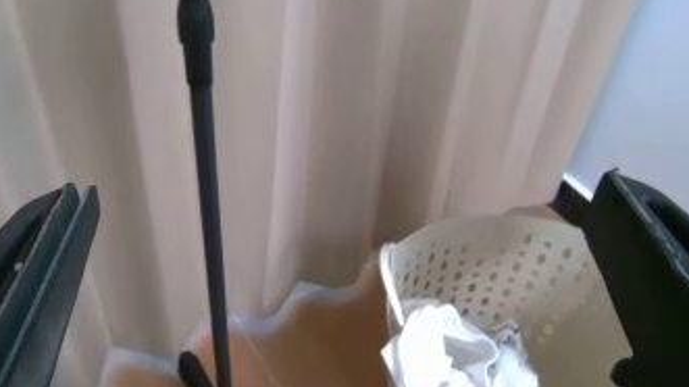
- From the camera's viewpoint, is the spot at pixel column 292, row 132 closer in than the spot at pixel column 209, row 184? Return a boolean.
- False
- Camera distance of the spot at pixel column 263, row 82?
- 98.9 centimeters.
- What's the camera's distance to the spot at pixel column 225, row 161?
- 107.8 centimeters.
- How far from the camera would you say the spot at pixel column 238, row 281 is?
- 127.5 centimeters.
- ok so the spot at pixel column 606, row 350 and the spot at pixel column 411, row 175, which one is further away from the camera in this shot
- The spot at pixel column 411, row 175.
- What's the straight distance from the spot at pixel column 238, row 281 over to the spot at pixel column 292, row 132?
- 34.1 centimeters.
